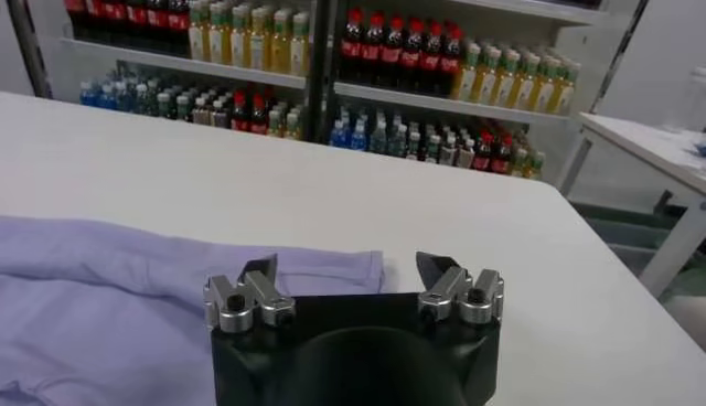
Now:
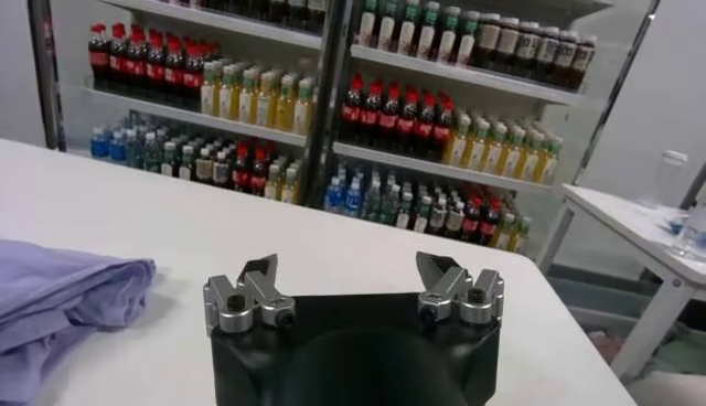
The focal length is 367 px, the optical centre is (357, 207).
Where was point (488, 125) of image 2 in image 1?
[499, 53]
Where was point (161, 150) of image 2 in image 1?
[155, 103]
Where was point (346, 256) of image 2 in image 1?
[357, 188]
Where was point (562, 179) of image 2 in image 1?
[578, 108]
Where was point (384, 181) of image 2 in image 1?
[390, 122]
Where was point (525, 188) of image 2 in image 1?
[539, 120]
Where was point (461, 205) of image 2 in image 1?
[471, 143]
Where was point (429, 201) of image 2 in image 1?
[438, 140]
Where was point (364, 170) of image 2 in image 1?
[368, 112]
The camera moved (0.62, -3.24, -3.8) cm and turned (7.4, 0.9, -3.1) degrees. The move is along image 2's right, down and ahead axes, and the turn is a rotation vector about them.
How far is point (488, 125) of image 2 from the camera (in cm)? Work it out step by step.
Match in image 1: (499, 53)
Lens distortion: small
Corrected for the turn = (499, 53) rotated by (-7.4, -0.9, 3.1) degrees = (493, 114)
Parallax in y = 114 - 125 = -11 px
Pixels from centre = 114 - 207 = -93 px
Depth = (focal length * move down - pixels from centre * move ahead) / parallax = (367 * (-3.24) - (-93) * (-3.8)) / (-11) = (-1189.08 - 353.4) / (-11) = -1542.48 / (-11) = 140.2 cm
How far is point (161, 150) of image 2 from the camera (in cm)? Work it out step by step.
Match in image 1: (155, 103)
Lens distortion: small
Corrected for the turn = (155, 103) rotated by (-7.4, -0.9, 3.1) degrees = (158, 141)
Parallax in y = 141 - 150 = -9 px, too small to triangulate
Estimated depth ~ 147.2 cm
